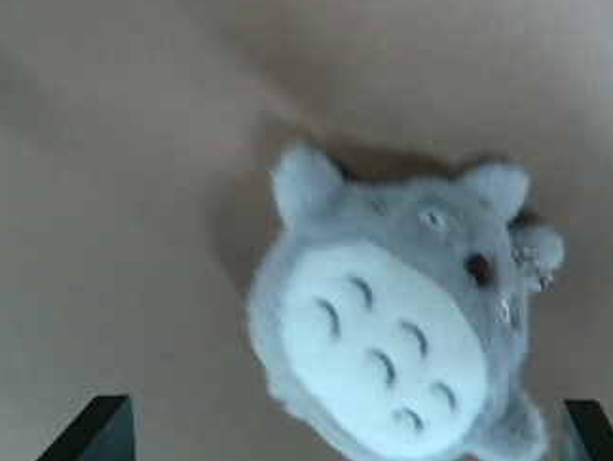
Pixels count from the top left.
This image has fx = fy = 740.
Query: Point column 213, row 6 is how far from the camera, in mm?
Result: 218
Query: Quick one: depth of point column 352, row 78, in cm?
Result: 23.1
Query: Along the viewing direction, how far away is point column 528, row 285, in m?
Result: 0.250
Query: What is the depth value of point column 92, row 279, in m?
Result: 0.269
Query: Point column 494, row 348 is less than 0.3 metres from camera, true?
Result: yes
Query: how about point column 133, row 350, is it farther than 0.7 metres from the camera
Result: no
